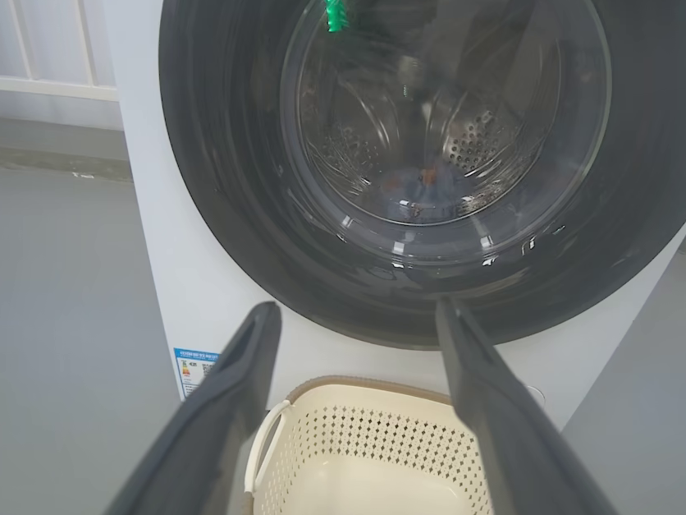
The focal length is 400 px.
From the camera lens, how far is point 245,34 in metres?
0.318

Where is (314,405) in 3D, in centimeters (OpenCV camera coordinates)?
(-3.5, 18.5, 51.3)

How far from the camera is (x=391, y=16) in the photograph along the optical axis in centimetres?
32.6

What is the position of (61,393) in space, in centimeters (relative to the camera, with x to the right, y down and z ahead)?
(-41.4, 20.0, 61.2)

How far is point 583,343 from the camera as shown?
482 millimetres

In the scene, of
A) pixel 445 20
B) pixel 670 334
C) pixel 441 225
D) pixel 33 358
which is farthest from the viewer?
pixel 670 334

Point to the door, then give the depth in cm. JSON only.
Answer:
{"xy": [215, 116], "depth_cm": 34.1}

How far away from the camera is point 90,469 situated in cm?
52.5

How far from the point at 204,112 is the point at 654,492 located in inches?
29.09

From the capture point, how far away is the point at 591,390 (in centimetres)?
68.7

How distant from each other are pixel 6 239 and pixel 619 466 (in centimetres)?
122.3

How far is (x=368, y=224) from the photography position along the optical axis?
435 mm

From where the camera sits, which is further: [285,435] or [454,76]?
[285,435]

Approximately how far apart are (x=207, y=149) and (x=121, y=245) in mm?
667

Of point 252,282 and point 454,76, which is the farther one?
point 252,282

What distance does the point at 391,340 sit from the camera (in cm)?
44.4

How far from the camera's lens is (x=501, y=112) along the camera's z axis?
1.178 ft

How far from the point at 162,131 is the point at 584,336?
0.527 meters
